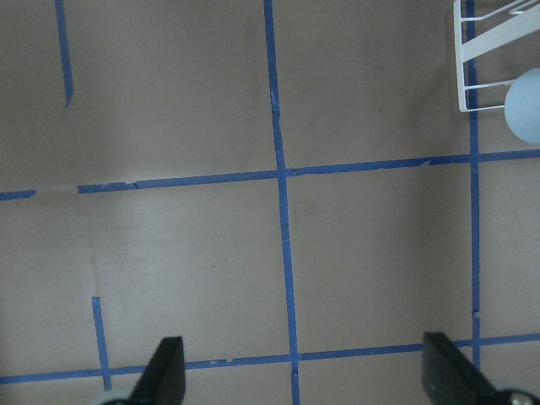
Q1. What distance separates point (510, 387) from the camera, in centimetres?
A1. It's about 51.5 centimetres away.

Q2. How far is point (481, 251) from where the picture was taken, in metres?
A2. The camera is 0.495 metres from point (481, 251).

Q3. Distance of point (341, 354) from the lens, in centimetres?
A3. Roughly 50.9 centimetres.

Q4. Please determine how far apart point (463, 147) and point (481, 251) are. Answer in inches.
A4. About 5.3 inches apart.

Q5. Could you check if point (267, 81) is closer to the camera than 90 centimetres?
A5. yes

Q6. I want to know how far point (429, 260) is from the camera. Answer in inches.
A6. Maybe 19.5 inches.

